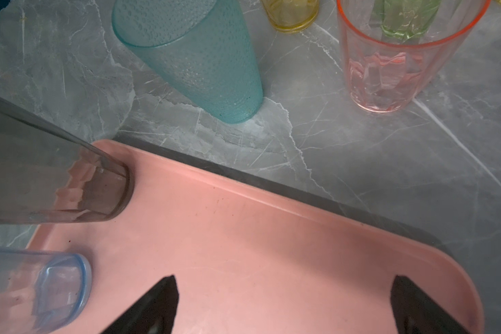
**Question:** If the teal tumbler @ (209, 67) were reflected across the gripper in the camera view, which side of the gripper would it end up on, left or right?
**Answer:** right

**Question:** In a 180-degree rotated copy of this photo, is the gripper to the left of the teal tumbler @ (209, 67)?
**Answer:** yes

